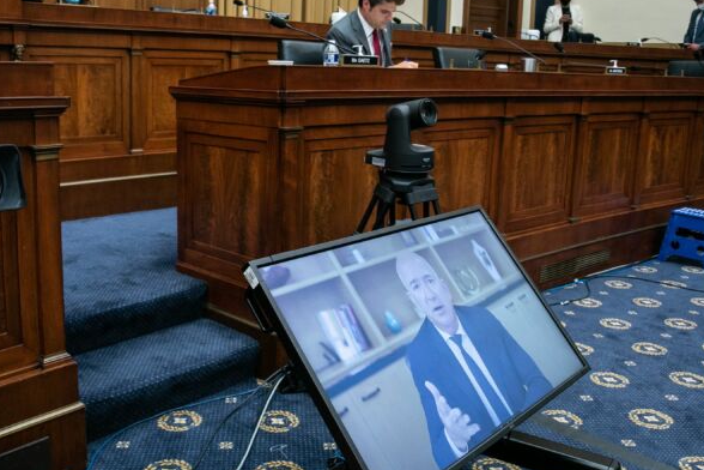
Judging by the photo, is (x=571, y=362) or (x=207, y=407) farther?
(x=207, y=407)

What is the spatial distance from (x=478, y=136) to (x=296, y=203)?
1.05m

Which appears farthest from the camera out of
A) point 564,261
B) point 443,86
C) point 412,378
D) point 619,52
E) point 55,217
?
point 619,52

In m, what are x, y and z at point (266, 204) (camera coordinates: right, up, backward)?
(-0.27, 0.10, -2.59)

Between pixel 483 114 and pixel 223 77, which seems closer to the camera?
pixel 223 77

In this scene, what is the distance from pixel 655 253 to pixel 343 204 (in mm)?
2408

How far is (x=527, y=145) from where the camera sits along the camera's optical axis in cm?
357

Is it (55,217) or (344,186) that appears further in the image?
(344,186)

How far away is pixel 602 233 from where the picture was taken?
4.05 metres

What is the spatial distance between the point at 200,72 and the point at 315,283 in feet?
10.1

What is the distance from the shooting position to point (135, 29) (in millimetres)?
3983

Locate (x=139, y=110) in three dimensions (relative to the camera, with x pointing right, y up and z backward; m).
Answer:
(-1.06, 0.62, -4.06)

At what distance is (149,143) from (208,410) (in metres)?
2.05

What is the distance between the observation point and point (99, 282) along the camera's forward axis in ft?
9.12

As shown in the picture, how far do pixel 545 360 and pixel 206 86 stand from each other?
151 cm

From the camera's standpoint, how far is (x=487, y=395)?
1761 mm

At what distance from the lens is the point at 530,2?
9697 mm

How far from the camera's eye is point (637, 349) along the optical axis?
3.03m

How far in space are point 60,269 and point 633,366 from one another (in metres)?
1.94

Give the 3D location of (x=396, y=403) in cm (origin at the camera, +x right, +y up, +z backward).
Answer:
(9, -32, -156)

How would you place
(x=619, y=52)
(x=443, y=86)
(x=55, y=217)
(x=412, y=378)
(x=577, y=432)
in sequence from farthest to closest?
(x=619, y=52)
(x=443, y=86)
(x=577, y=432)
(x=55, y=217)
(x=412, y=378)

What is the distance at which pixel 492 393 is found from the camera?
1776mm

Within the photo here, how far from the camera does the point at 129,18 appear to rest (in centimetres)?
395
